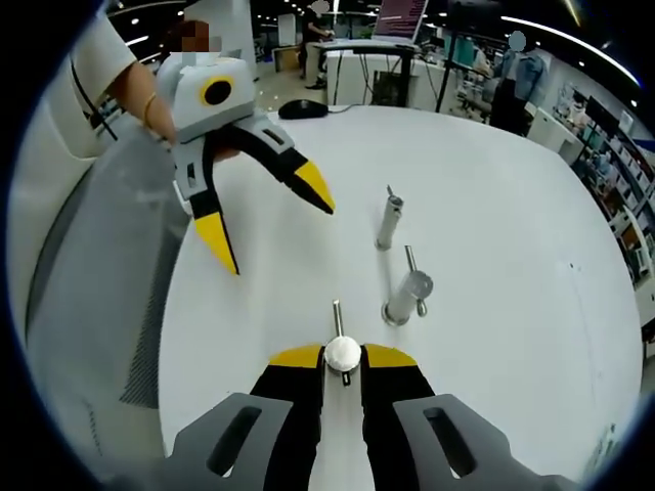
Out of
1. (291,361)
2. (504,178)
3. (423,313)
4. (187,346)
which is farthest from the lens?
(504,178)

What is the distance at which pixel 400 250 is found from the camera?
0.713ft

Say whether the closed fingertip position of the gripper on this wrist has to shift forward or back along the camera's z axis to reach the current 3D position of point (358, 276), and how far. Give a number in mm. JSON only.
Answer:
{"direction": "forward", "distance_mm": 75}

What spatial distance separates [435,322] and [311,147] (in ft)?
1.00

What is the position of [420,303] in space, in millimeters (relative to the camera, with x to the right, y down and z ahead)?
(50, 32, 123)

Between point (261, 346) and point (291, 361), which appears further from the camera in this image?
point (261, 346)

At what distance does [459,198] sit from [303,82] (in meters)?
4.18

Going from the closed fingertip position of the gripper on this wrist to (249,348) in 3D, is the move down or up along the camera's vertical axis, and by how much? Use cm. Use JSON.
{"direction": "down", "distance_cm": 2.2}

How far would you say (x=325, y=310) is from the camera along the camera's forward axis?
183 millimetres

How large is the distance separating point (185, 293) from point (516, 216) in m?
0.46

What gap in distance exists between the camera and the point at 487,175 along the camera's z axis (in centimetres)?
30.6

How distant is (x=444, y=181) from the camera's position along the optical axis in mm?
284

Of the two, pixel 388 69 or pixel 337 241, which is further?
pixel 388 69

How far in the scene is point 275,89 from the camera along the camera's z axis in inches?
113.26

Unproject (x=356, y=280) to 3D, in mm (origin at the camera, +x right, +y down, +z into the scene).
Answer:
(17, 28, 198)

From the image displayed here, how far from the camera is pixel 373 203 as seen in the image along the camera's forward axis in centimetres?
25.4

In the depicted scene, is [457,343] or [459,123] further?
[459,123]

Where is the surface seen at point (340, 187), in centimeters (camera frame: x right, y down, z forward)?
(0.3, -7.9, 26.8)

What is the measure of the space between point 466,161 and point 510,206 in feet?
0.39

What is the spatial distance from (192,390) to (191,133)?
0.23 meters

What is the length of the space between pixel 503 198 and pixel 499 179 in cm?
6.1

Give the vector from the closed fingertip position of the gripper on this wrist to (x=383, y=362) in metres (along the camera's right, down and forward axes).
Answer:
(0.016, -0.011, -0.039)

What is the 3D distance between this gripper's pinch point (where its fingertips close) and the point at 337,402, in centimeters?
5.9

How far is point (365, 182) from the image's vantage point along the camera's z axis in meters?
0.28

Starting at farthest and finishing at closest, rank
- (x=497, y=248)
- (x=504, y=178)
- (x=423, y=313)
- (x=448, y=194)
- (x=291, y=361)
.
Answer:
(x=504, y=178), (x=448, y=194), (x=497, y=248), (x=423, y=313), (x=291, y=361)

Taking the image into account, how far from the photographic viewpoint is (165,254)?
224mm

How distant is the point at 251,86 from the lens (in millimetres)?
130
